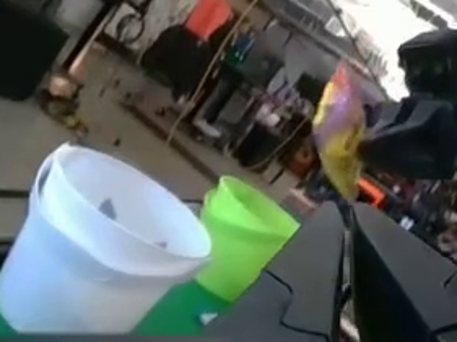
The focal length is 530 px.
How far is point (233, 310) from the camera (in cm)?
6.5
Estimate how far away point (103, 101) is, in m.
4.69
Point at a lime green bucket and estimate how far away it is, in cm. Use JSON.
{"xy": [249, 223], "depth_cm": 64.9}
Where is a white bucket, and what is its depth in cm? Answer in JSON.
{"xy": [93, 266], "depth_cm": 36.7}
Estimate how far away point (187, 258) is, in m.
0.40
